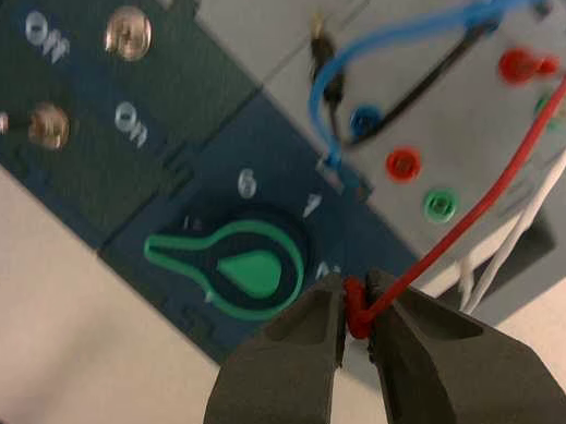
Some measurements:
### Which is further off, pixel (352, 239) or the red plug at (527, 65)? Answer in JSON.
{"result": "pixel (352, 239)"}

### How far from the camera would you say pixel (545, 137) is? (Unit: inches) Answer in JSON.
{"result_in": 6.8}

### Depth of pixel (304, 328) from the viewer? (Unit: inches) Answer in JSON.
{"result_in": 3.7}

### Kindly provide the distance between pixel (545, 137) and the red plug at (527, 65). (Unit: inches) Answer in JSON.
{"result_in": 1.2}

